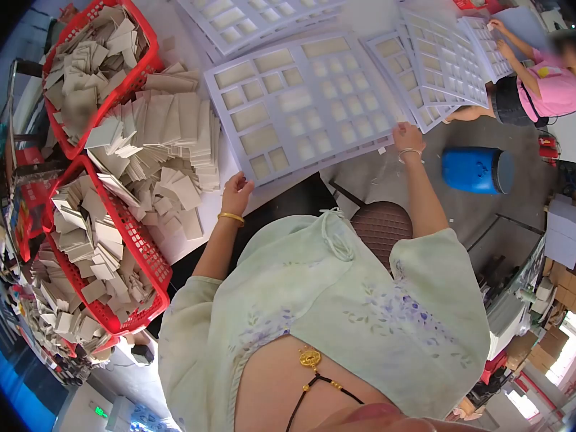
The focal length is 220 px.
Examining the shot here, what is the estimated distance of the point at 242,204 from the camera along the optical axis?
0.45 m

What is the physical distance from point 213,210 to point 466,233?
2013 mm

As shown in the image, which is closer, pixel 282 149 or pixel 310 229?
pixel 310 229

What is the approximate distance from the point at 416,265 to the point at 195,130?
1.821ft

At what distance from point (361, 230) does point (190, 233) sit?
1.960 ft

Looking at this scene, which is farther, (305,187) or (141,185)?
(305,187)

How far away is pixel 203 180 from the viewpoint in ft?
1.80

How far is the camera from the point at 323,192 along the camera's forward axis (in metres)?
0.72

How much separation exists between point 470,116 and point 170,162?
5.752 feet

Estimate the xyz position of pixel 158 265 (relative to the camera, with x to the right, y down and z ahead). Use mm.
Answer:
(-353, 135, 518)

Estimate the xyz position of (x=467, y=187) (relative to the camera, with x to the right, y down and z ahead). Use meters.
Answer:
(1.188, -0.190, 1.110)

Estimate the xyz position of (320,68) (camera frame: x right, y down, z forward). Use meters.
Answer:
(0.084, -0.396, 0.495)

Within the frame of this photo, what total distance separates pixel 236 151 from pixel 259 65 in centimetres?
23.9

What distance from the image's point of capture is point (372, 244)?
598 mm

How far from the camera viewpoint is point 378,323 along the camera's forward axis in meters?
0.20

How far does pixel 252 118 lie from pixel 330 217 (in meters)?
0.32

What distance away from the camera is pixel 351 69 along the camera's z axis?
19.47 inches

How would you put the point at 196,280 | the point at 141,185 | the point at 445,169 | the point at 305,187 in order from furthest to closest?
the point at 445,169
the point at 305,187
the point at 141,185
the point at 196,280

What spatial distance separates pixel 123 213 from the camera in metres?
0.49

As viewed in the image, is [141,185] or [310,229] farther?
[141,185]

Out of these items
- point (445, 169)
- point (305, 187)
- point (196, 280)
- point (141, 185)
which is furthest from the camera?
point (445, 169)

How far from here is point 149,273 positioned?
439 mm

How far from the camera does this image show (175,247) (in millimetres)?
602
